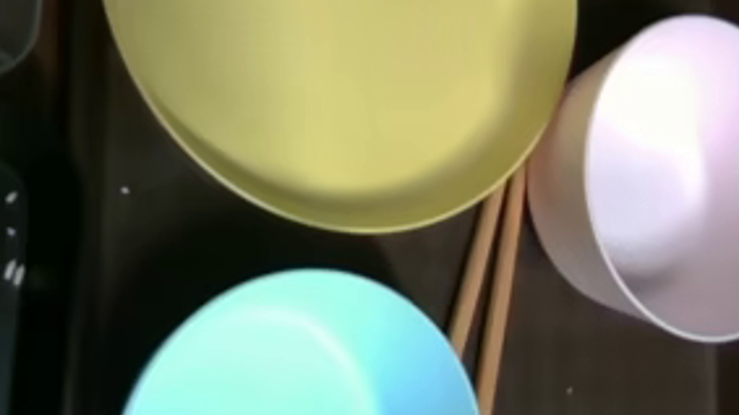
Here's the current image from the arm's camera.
**Question:** I'd like to know which is nearer the camera: the surface at (3, 361) or the surface at (552, 298).
**Answer:** The surface at (3, 361)

**Question:** In this picture, how far from the camera is the surface at (630, 160)? Roughly is fine.
**Answer:** 37 cm

**Question:** Which of the two, the surface at (724, 142) or the surface at (570, 147), is further from the camera?
**Answer:** The surface at (724, 142)

**Question:** Say the depth of the surface at (408, 100). Roughly is fine.
**Answer:** 33 cm

**Question:** Estimate the camera's range to the surface at (335, 170). Roughly is fine.
**Answer:** 31 cm

